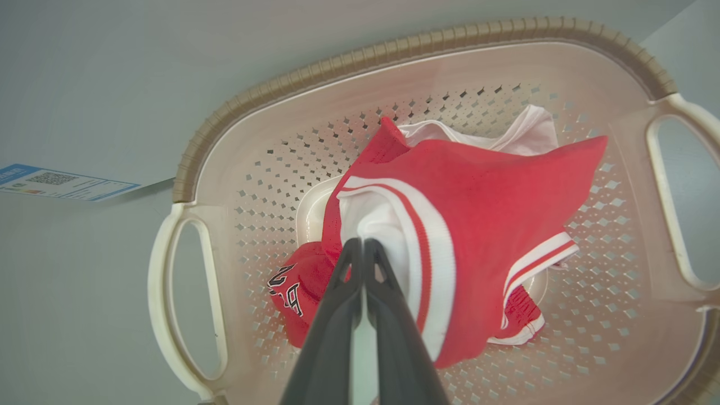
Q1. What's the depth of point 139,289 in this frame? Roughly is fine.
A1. 23 centimetres.

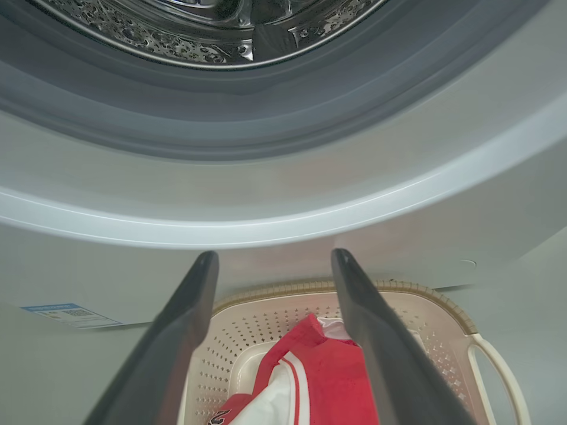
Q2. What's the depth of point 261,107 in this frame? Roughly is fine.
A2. 17 centimetres.

